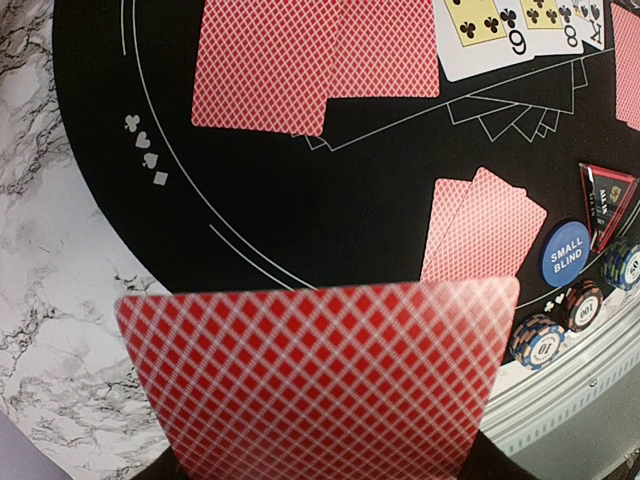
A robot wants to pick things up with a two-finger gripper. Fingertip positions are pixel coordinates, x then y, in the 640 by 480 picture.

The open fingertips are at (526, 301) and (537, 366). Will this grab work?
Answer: Yes

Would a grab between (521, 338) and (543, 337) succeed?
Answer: No

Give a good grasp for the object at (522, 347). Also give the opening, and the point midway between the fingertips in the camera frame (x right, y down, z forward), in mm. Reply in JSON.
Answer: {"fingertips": [[504, 366], [559, 306]], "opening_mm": 61, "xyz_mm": [154, 67, 214]}

